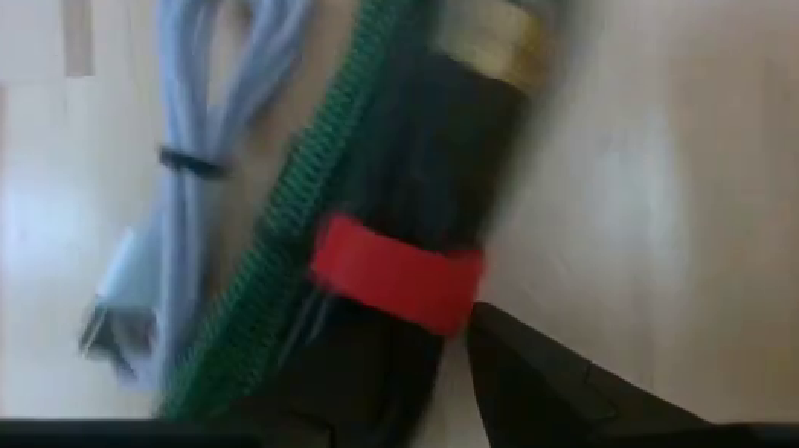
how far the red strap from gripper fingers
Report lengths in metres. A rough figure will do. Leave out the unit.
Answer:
0.02
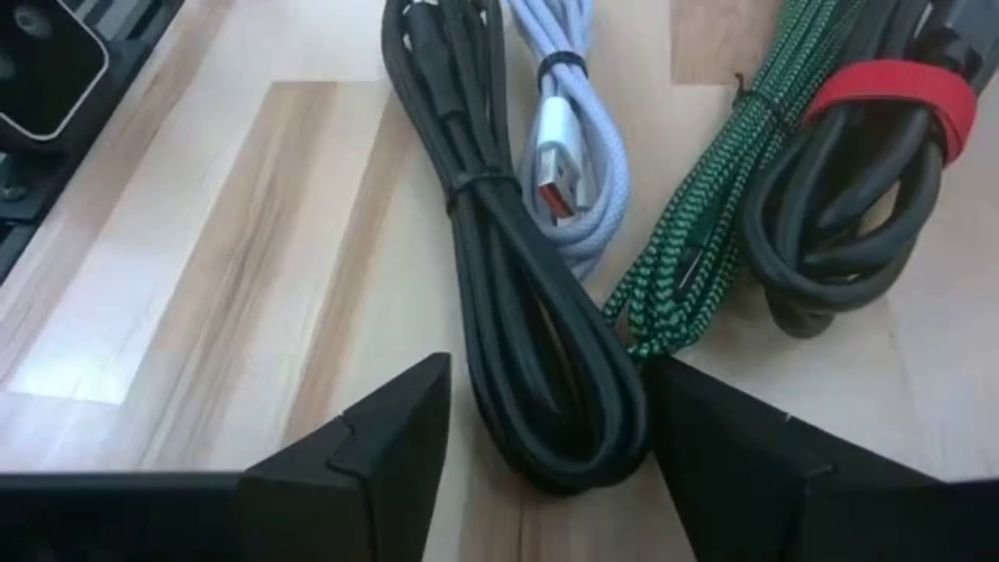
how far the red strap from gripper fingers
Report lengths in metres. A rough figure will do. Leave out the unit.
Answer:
0.10
